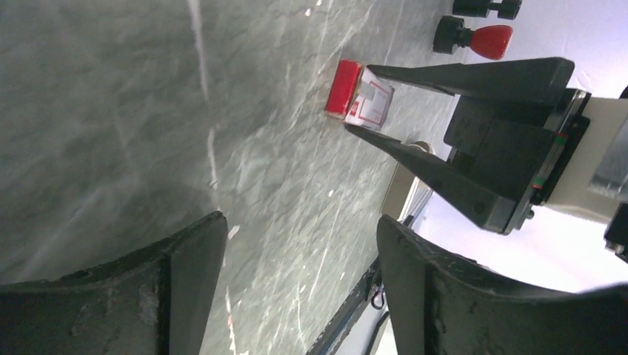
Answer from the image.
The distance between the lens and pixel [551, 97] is 0.154 metres.
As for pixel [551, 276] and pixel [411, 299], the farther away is pixel [551, 276].
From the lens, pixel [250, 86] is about 0.147 metres away.
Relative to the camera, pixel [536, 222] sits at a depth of 0.696 metres.
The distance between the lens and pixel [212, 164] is 0.144 metres.
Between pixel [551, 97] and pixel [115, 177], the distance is 0.193 metres.
